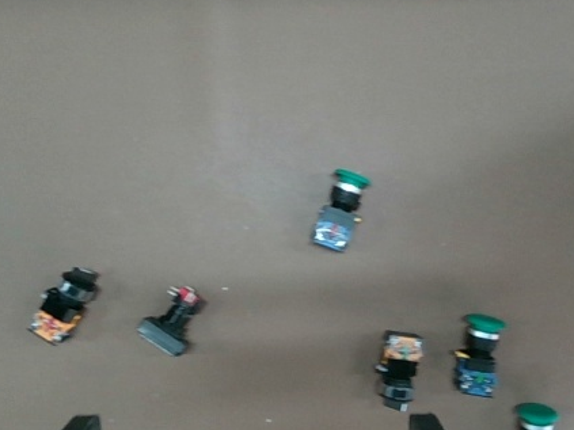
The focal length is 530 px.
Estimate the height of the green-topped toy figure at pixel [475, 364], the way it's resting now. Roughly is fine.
It's 0.03m tall.

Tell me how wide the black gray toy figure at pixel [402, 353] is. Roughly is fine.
Somewhere near 0.04m.

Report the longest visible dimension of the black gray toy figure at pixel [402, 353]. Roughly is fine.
Around 0.08m long.

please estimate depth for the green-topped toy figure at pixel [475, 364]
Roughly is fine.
The camera is 0.52m from the green-topped toy figure at pixel [475, 364].

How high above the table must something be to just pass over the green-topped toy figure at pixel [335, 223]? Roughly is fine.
Its top is 0.03m up.

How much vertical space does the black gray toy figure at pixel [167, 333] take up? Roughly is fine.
I'd say 0.03m.

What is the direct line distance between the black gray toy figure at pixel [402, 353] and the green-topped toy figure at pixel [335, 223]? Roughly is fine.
I get 0.15m.

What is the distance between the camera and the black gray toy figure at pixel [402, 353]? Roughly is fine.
Somewhere near 0.52m.

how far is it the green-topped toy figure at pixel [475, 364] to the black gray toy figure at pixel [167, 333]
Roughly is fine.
Around 0.31m.

